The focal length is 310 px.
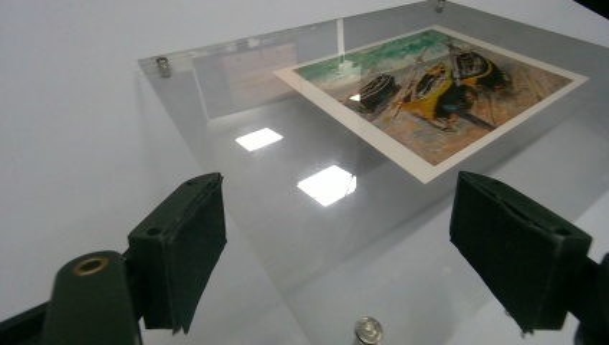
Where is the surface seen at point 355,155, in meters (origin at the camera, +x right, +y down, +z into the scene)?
(0.036, -0.012, 0.224)

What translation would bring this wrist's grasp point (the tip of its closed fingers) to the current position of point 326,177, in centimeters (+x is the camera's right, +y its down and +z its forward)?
(0.5, -0.4, 9.6)

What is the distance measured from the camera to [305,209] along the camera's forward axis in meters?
0.192

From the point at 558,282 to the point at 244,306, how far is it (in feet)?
0.416

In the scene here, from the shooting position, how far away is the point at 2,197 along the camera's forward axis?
167 millimetres

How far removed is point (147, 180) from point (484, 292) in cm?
20.4

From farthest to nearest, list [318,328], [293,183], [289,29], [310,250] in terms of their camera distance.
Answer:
[289,29] → [293,183] → [310,250] → [318,328]

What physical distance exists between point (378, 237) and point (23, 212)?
194 mm

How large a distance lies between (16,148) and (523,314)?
0.837 feet

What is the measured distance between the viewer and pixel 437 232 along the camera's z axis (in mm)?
191

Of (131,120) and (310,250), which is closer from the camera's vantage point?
(310,250)

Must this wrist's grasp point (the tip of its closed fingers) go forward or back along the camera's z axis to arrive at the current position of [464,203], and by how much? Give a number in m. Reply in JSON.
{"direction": "back", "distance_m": 0.021}

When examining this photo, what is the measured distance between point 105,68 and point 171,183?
0.122 meters

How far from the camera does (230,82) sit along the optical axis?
24.7cm

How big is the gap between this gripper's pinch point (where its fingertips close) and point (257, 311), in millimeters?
78

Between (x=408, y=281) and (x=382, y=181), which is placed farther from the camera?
(x=382, y=181)

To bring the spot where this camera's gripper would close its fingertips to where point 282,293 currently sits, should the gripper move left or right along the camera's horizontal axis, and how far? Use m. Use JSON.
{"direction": "left", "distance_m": 0.021}

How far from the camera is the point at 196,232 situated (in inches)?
3.10

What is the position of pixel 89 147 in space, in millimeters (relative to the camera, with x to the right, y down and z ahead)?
(-134, -16, 193)

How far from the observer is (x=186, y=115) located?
0.720 feet

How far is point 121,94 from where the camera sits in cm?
22.2

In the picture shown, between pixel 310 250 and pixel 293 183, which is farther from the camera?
pixel 293 183

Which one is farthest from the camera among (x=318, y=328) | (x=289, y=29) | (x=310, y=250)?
(x=289, y=29)

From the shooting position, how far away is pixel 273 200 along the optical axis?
193mm

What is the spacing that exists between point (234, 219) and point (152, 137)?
8.0 cm

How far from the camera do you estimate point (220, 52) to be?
0.872 feet

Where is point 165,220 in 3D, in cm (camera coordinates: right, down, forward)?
(-3.2, 1.1, 7.2)
